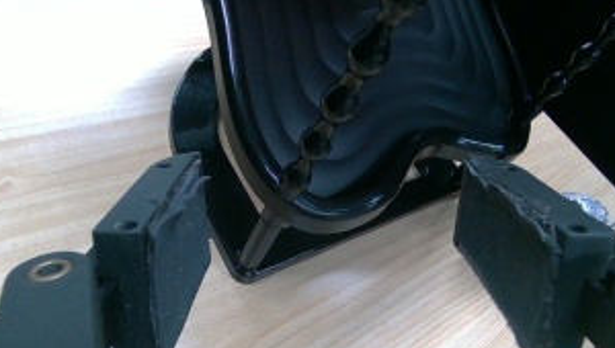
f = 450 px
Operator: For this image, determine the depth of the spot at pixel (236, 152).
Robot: Its depth is about 24.7 centimeters.
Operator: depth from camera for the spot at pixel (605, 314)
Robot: Somewhere near 7.1 centimeters.
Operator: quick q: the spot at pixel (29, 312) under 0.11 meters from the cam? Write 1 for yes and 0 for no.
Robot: 1
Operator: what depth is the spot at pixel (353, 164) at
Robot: That's 28.9 centimeters.
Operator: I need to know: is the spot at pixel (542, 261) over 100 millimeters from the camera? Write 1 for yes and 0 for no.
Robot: 0
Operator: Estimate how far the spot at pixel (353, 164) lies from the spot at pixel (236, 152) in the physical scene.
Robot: Around 8.1 centimeters, point to point.
